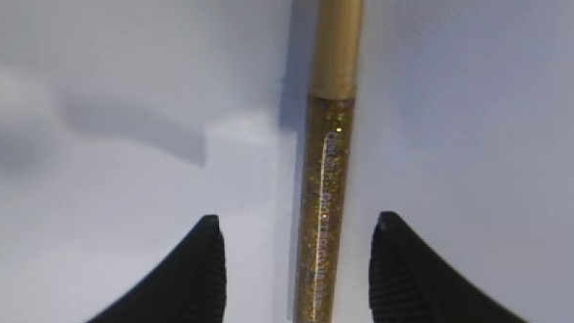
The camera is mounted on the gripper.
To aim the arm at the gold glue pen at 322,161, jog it 0.9 cm to the right and 0.5 cm up.
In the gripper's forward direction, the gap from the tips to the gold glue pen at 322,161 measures 2.6 cm.
